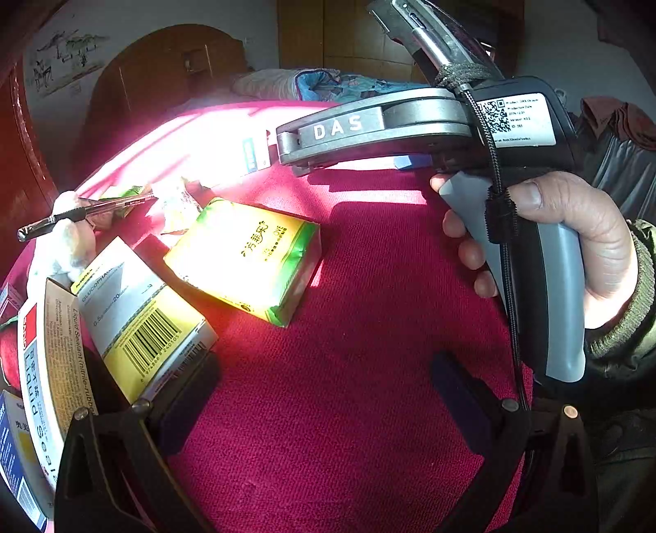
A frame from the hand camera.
[request] Seen from the camera, which is farther off, the surface at [292, 488] or the yellow-green tissue pack seen at [246, 256]?
[reply] the yellow-green tissue pack seen at [246, 256]
[request] I'd like to know the distance between the yellow-green tissue pack seen at [246, 256] and the surface at [358, 432].
[reply] 9.9 centimetres
[request] Which is closest to the camera between the surface at [147, 238] and the yellow-white barcoded box seen at [144, 315]?
[reply] the yellow-white barcoded box seen at [144, 315]
[request] Is it the case that the surface at [358, 432] is closer to the camera than the red cloth seen at [348, 348]? Yes or no?
[reply] yes
[request] Report the depth value at the surface at [301, 362].
[reply] 11.5 centimetres
[request] Guess how far the surface at [129, 172] is from the lens.
[reply] 24.9 centimetres
